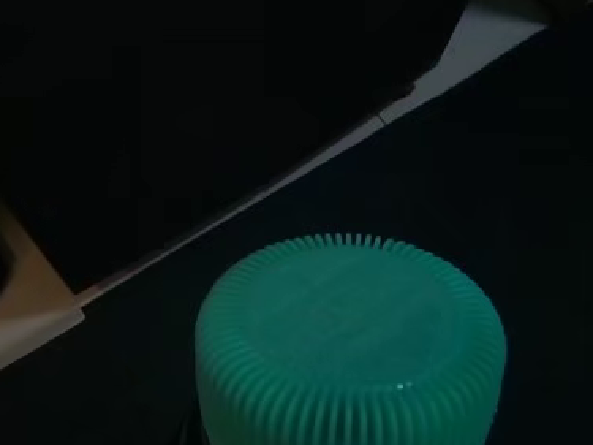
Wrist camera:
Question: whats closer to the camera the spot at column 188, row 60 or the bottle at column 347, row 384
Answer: From the camera's viewpoint, the closer of the spot at column 188, row 60 and the bottle at column 347, row 384 is the bottle at column 347, row 384.

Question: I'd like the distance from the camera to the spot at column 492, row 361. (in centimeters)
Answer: The spot at column 492, row 361 lies at roughly 7.7 centimeters from the camera.

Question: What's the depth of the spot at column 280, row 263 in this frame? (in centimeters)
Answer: The estimated depth of the spot at column 280, row 263 from the camera is 7.4 centimeters.

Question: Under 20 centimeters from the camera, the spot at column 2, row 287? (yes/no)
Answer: No.

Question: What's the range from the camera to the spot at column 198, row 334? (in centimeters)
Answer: The spot at column 198, row 334 appears at a camera distance of 7.4 centimeters.

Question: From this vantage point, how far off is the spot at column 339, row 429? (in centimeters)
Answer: From the viewpoint of this photo, the spot at column 339, row 429 is 6.1 centimeters away.

